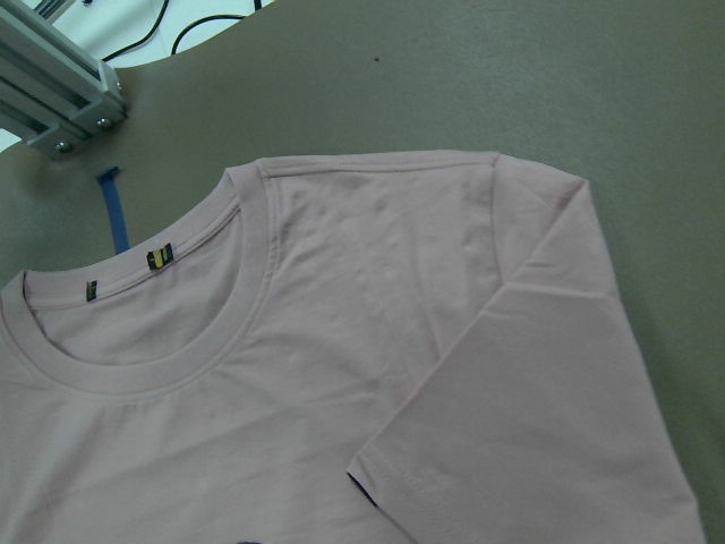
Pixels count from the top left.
Operator: What's nearer the camera in this picture, the point at (419, 144) or the point at (619, 302)? Reply in plain English.
Robot: The point at (619, 302) is in front.
Operator: what is distance of the point at (560, 188) to the camera
A rough figure will do. Reply in plain English.
Robot: That's 25 centimetres.
Operator: What distance is the point at (673, 314) from the camera at? A rough figure will do. Reply in plain English.
Robot: 23 centimetres or so.
Operator: If you stretched a string from the point at (560, 188) straight to the point at (673, 314), how long would it be? A rough figure will do. Reply in plain English.
Robot: Best guess: 8 centimetres.
Operator: What's the camera's distance to the point at (647, 69)? A rough figure will do. Reply in plain English.
Robot: 26 centimetres.
Operator: Range to the point at (532, 65)? A rough figure will do. Reply in plain English.
Robot: 27 centimetres from the camera.
Operator: i need the depth for the point at (347, 363)
A rough figure will do. Reply in plain English.
Robot: Roughly 26 centimetres from the viewpoint.
